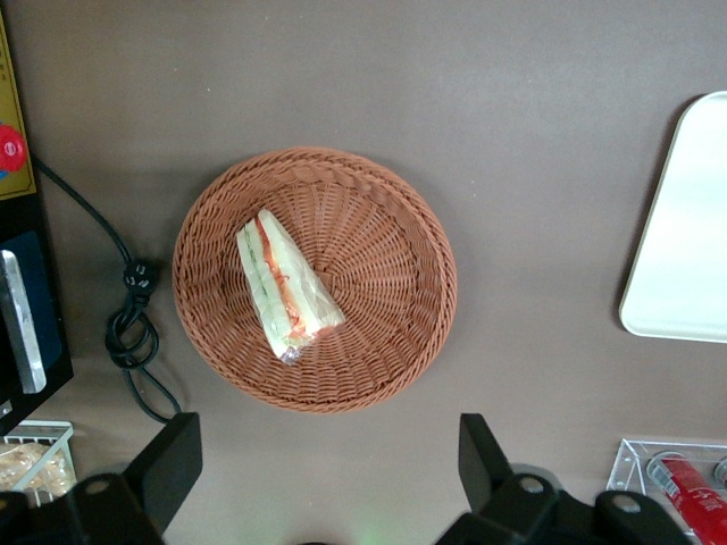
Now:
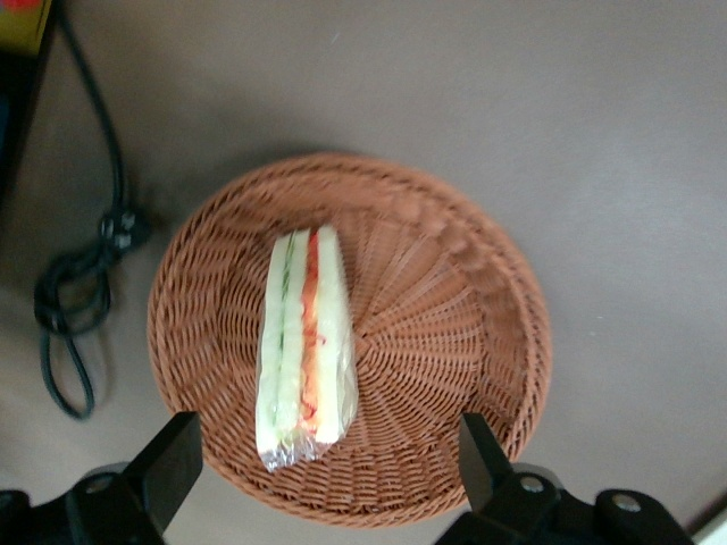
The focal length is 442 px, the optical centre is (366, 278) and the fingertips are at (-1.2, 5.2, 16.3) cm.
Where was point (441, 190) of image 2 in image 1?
[313, 151]
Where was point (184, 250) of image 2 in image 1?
[183, 268]
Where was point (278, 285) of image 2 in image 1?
[249, 260]
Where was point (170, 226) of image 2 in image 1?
[169, 260]
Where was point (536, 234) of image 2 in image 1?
[400, 148]
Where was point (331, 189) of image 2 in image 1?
[251, 185]
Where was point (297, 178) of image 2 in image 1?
[226, 189]
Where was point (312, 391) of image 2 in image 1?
[293, 307]
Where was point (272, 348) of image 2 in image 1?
[260, 296]
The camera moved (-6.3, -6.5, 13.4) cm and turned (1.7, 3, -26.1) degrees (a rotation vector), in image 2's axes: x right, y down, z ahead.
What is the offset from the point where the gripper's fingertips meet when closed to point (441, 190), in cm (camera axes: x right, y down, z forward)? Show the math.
Match in image 1: (313, 151)
Lens distortion: small
Without the rotation = (313, 151) rotated by (-1.7, -3, 26.1) degrees = (349, 149)
Shift in x = 349 - 441 = -92 px
Pixels from centre = 349 - 366 = -17 px
Depth = (focal length * move right - pixels from centre * move ahead) / shift = (442 * (-6.3) - (-17) * 13.4) / (-92) = (-2784.6 - (-227.8)) / (-92) = -2556.8 / (-92) = 27.8 cm
Right of the camera = (x - centre x) * depth / focal length = (441 - 366) * 27.8 / 442 = 4.7 cm
Down from the camera = (y - centre y) * depth / focal length = (190 - 278) * 27.8 / 442 = -5.5 cm
Offset = (right, down, depth) - fingertips = (4.7, -5.5, 27.8) - (-1.2, 5.2, 16.3) = (5.9, -10.7, 11.5) cm
Between the fingers? no
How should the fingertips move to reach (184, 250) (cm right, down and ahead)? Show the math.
Match in image 1: (183, 268)
Lens distortion: small
Without the rotation = (183, 268) rotated by (-1.7, -3, 26.1) degrees = (177, 194)
Shift in y = 194 - 250 = -56 px
Pixels from centre = 194 - 278 = -84 px
Depth = (focal length * move down - pixels from centre * move ahead) / shift = (442 * (-6.5) - (-84) * 13.4) / (-56) = (-2873 - (-1125.6)) / (-56) = -1747.4 / (-56) = 31.2 cm
Right of the camera = (x - centre x) * depth / focal length = (184 - 366) * 31.2 / 442 = -12.8 cm
Down from the camera = (y - centre y) * depth / focal length = (250 - 278) * 31.2 / 442 = -2.0 cm
Offset = (right, down, depth) - fingertips = (-12.8, -2.0, 31.2) - (-1.2, 5.2, 16.3) = (-11.6, -7.2, 14.9) cm
Between the fingers? no
